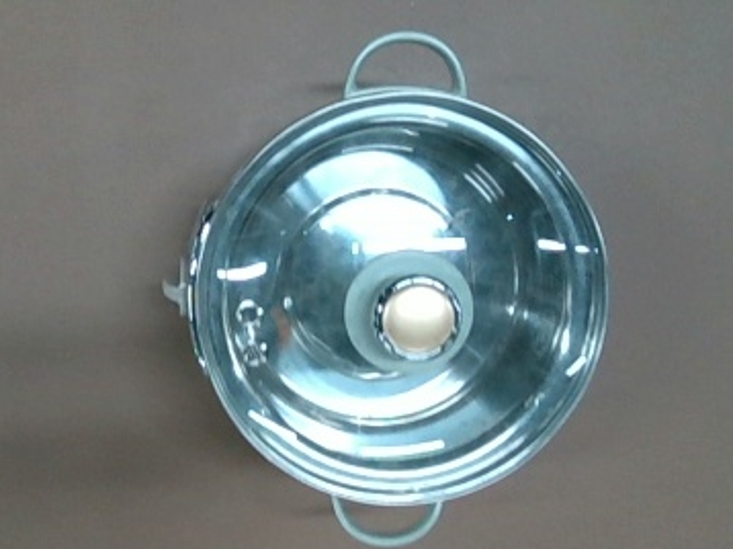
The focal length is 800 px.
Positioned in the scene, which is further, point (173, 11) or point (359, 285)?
point (173, 11)

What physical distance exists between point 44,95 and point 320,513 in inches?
14.58

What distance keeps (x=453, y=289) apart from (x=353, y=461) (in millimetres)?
142

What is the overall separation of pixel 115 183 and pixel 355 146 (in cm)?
18.0

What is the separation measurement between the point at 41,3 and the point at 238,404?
1.036ft

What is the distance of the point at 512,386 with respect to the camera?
1.734ft

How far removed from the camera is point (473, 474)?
1.647 feet

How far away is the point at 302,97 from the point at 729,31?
310mm

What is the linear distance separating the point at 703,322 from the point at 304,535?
0.342m

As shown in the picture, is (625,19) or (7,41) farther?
(625,19)

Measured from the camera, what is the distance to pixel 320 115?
1.516 feet

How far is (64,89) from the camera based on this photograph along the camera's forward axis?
0.547 m

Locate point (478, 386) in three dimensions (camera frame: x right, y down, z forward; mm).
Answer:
(73, 75, 541)

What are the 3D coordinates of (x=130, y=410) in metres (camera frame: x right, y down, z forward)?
(-0.178, 0.102, 0.577)

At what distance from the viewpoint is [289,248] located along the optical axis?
1.741 ft

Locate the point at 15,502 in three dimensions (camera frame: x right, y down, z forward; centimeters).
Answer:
(-26.7, 17.4, 57.3)

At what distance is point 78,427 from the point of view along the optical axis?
573 mm

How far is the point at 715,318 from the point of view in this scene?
2.039ft

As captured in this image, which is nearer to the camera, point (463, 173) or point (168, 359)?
point (463, 173)

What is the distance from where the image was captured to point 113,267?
1.852 feet

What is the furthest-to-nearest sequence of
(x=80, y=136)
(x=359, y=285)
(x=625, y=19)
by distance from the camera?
(x=625, y=19)
(x=80, y=136)
(x=359, y=285)

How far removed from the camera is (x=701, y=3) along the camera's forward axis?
0.594 m

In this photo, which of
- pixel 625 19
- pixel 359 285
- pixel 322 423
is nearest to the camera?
pixel 359 285
